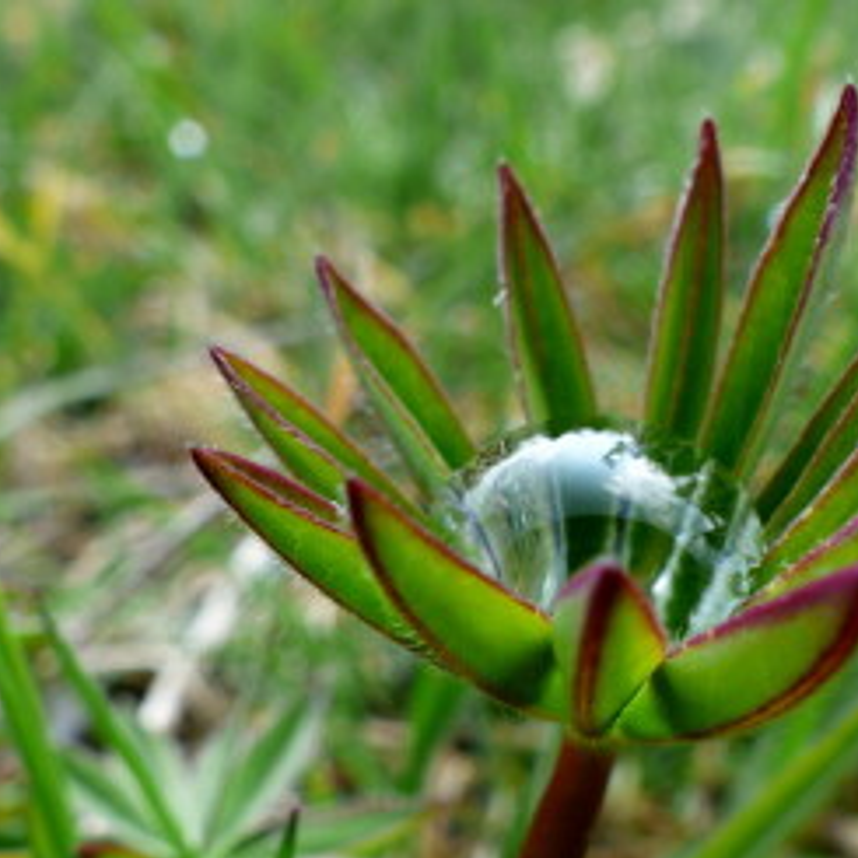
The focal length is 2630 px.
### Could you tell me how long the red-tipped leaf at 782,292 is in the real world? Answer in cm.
1.8 cm

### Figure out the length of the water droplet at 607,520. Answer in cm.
1.4 cm

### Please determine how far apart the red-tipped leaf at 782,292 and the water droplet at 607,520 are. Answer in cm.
1.5 cm

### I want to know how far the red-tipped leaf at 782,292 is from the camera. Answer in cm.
11.9 cm

